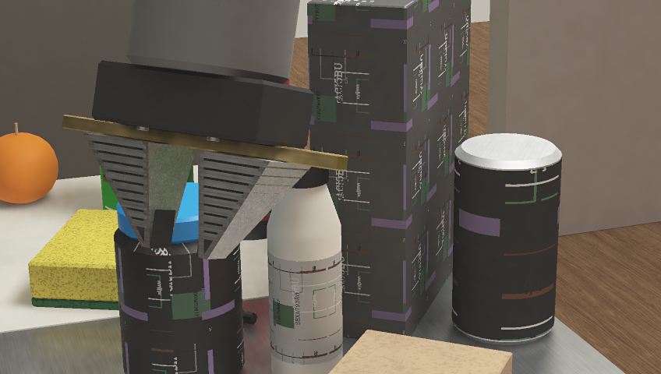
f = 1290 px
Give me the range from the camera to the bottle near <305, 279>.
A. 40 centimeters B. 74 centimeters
B. 74 centimeters

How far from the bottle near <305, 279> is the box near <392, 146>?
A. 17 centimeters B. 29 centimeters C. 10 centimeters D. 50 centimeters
C. 10 centimeters

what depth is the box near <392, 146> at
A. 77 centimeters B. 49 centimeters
A. 77 centimeters

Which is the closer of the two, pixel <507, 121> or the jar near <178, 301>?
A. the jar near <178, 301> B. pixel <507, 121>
A. the jar near <178, 301>

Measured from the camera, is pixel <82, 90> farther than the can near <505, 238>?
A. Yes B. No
A. Yes

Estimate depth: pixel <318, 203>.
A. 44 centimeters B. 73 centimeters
B. 73 centimeters

